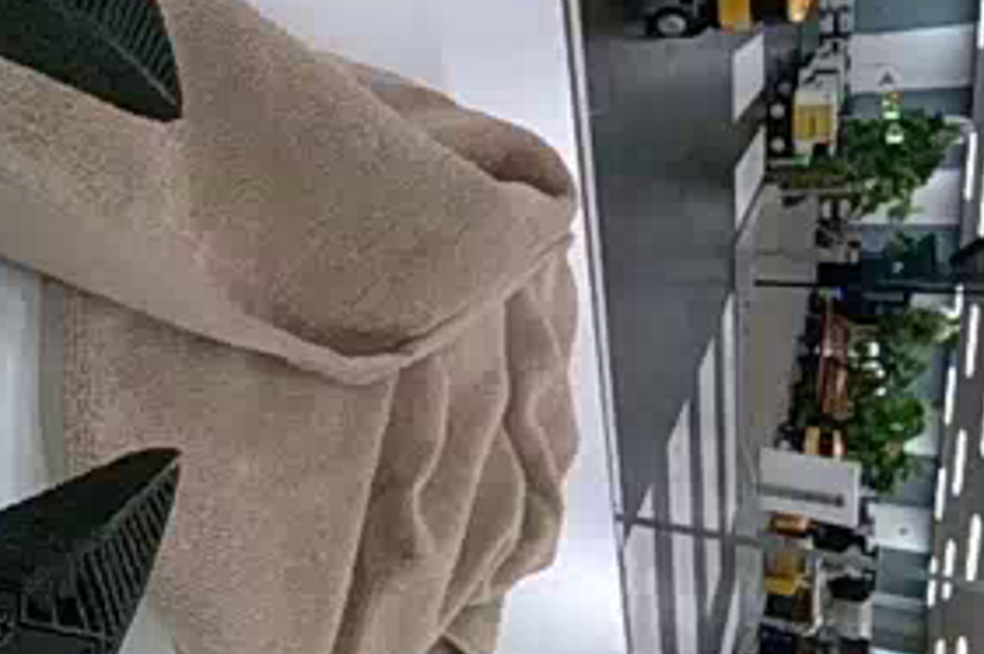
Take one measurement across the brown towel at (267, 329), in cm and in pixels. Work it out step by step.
Physical size: about 22.7 cm
Opposite edges: (61, 463), (548, 147)
Size in pixels = sqrt((548 - 61)^2 + (463 - 147)^2) = 581 px
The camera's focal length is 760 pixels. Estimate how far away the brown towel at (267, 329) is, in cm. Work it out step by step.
Distance = focal length * physical size / size in pixels = 760 * 22.7 / 581 = 29.7 cm
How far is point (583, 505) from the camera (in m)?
0.65
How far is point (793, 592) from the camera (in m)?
8.21
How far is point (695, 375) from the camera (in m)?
5.16
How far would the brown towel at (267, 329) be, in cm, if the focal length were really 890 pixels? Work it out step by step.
Distance = focal length * physical size / size in pixels = 890 * 22.7 / 581 = 34.8 cm
